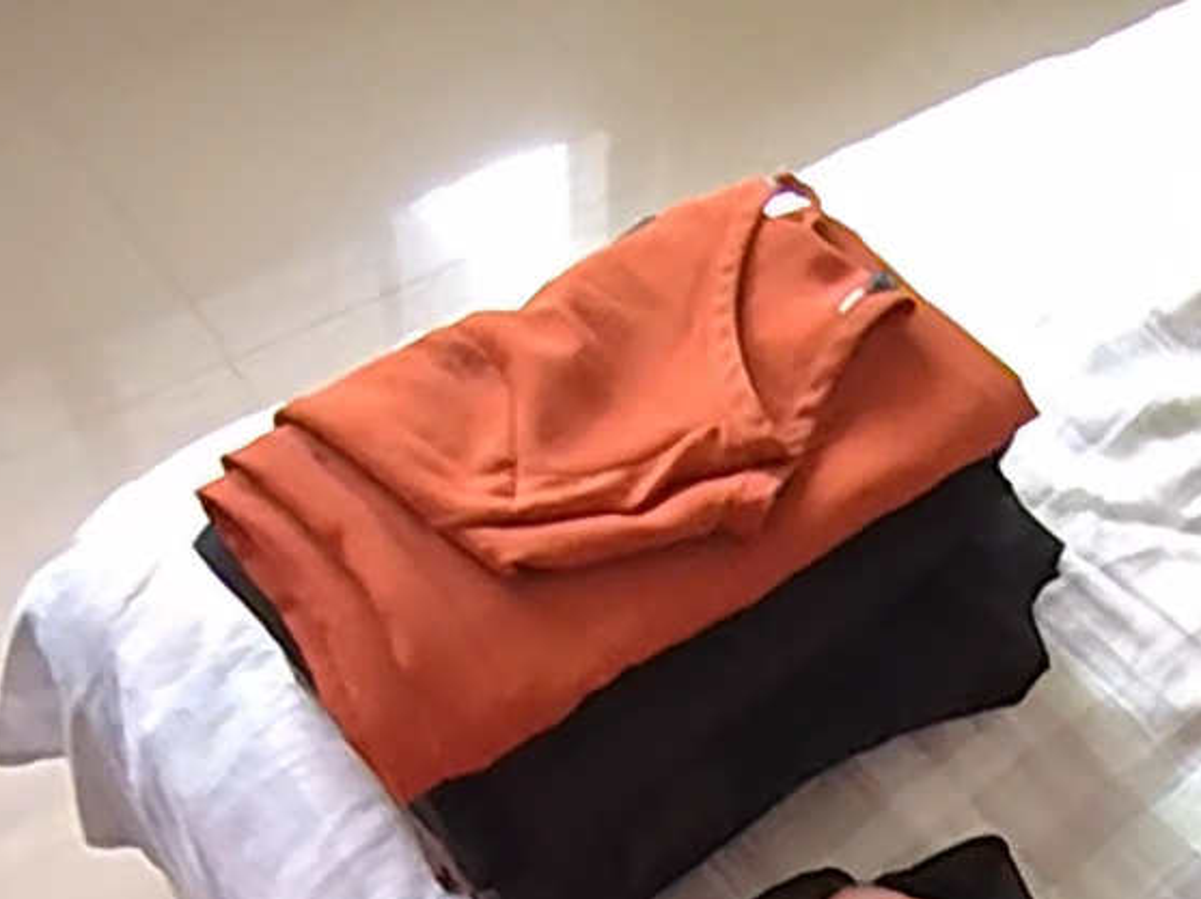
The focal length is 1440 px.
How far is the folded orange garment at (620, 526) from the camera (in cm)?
51.1
